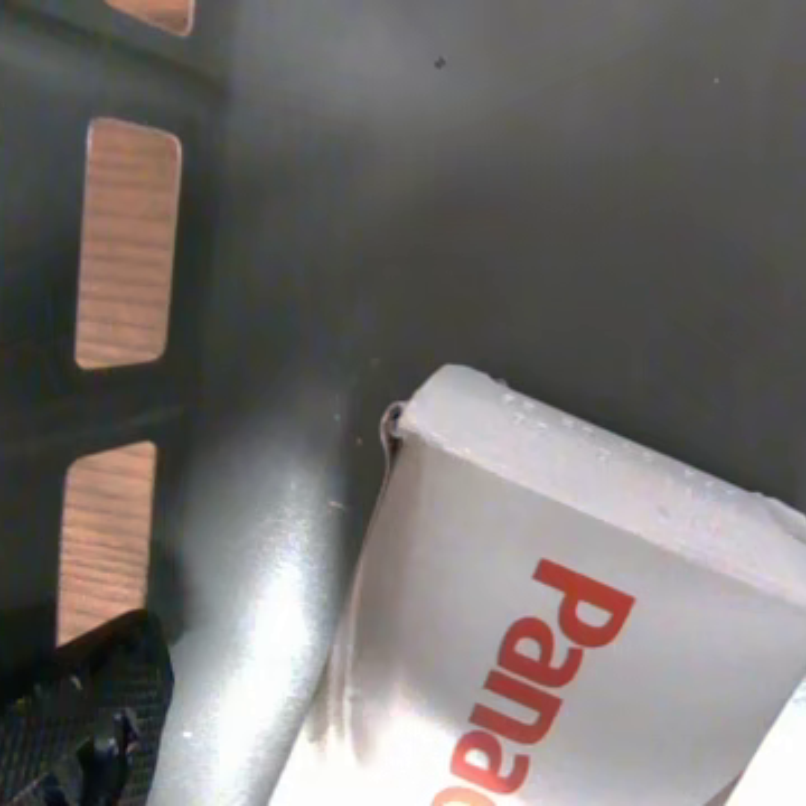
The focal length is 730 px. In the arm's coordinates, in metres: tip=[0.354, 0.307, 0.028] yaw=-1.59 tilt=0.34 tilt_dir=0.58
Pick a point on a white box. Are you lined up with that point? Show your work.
White box: pixel (542, 522)
Going straight down, the gripper lands at: (502, 660)
Error right in the picture: about 0.008 m
Error up in the picture: about 0.024 m
Picture right, in the arm's axes = (cos(yaw), sin(yaw)) = (cos(-1.59), sin(-1.59)) = (-0.019, -1.000)
Picture up, in the arm's axes = (-sin(yaw), cos(yaw)) = (1.000, -0.019)
Move = error right * picture right + error up * picture up = 0.008 * (-0.019, -1.000) + 0.024 * (1.000, -0.019) = (0.024, -0.008) m
New position = tip + move = (0.354, 0.307) + (0.024, -0.008) = (0.378, 0.299) m
Length of the move = sqrt(0.024^2 + (-0.008)^2) = 0.025 m
Lined up (within 0.02 m)? 0.025 >= 0.02, so no
